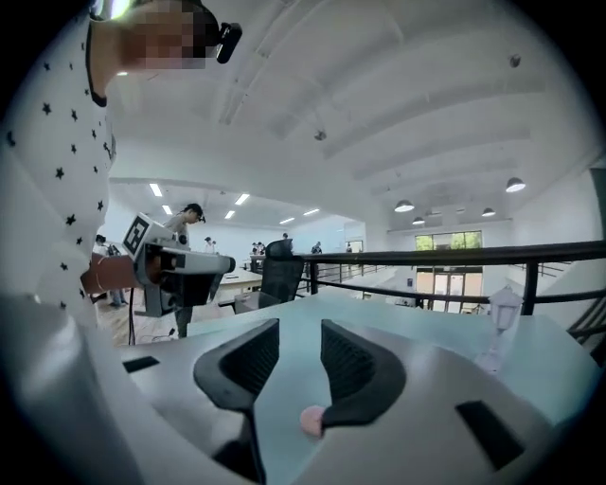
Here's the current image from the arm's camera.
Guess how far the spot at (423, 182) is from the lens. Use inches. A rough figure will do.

Maybe 149 in.

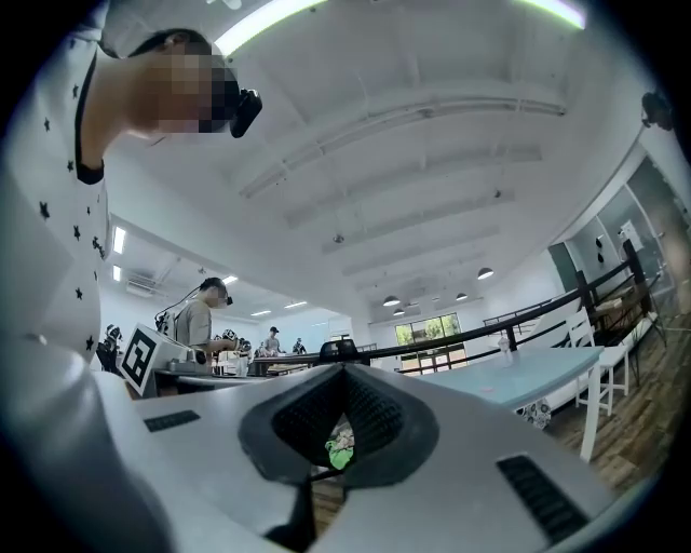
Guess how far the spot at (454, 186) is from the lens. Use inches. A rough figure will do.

Maybe 110 in.

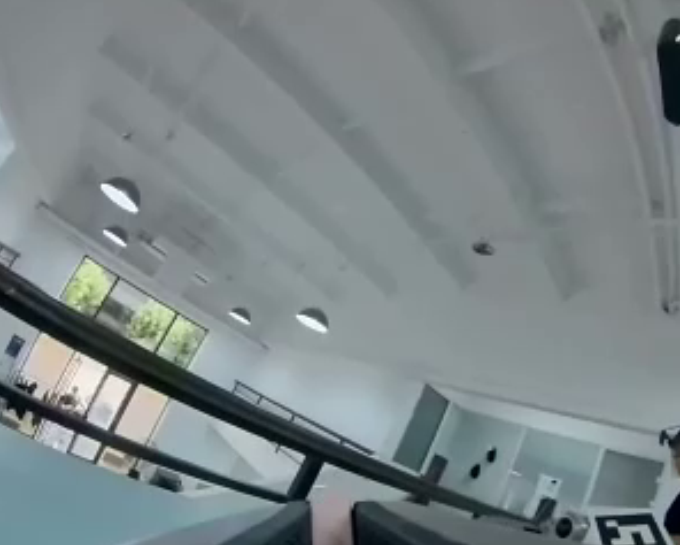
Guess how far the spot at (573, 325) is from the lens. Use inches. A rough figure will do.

Maybe 144 in.

